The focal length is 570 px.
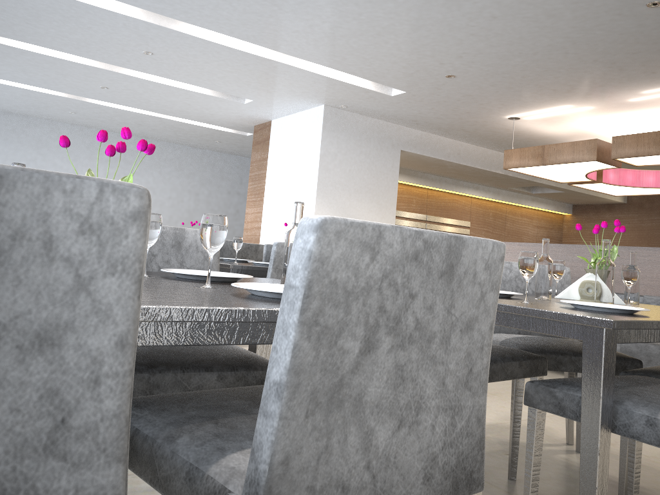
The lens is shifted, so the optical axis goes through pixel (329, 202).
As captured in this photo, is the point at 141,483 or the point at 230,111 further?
the point at 230,111

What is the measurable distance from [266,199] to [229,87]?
5.93 ft

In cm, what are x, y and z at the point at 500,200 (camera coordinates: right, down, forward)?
(307, -5, 1027)

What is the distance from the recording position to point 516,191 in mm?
10311

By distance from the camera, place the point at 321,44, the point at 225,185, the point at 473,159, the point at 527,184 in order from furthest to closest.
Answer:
the point at 225,185
the point at 527,184
the point at 473,159
the point at 321,44

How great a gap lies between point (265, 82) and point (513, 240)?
257 inches

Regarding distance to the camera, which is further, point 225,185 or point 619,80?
point 225,185

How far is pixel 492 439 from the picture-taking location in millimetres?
2432

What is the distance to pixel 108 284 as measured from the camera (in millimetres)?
455

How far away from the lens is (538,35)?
4.29m

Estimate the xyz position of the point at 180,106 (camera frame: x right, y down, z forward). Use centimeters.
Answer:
(-198, -127, 752)

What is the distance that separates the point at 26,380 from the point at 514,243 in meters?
5.52

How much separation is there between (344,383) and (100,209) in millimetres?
368

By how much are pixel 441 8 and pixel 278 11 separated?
3.97 feet

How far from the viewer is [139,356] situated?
125 centimetres

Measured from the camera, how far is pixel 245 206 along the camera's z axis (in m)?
11.2

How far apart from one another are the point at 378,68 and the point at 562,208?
24.4ft

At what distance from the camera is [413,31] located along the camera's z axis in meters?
4.43

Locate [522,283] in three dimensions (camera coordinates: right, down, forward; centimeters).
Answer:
(83, 35, 246)

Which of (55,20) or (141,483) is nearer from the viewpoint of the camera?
(141,483)

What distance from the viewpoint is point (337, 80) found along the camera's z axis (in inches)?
229

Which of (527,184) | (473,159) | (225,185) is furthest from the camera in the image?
(225,185)

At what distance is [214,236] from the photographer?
1058 millimetres
